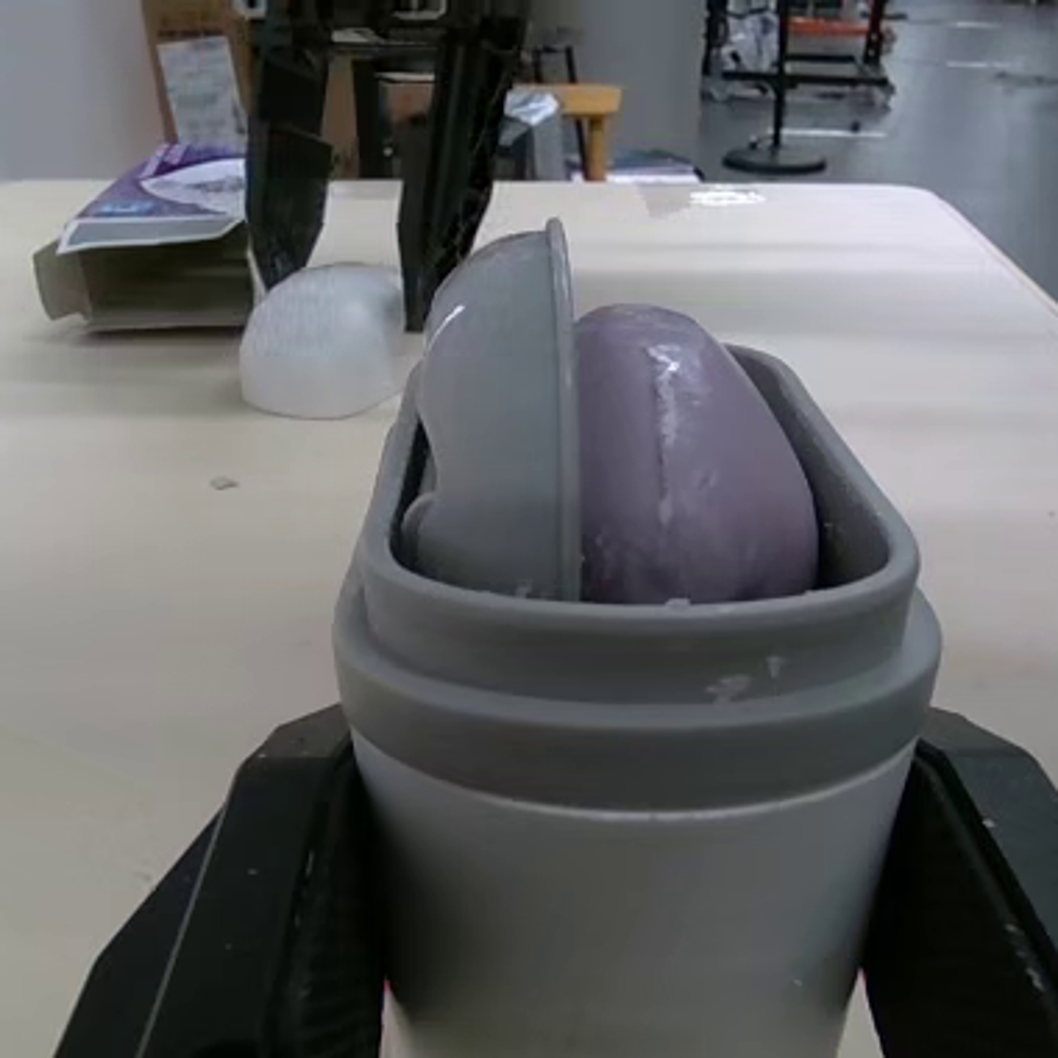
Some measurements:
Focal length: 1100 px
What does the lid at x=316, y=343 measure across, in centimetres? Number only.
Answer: 4.5
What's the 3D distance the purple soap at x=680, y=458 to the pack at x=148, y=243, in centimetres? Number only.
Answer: 31.1
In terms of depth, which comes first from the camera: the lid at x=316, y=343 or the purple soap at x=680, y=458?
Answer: purple soap
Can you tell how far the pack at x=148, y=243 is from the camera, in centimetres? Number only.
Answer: 33.3
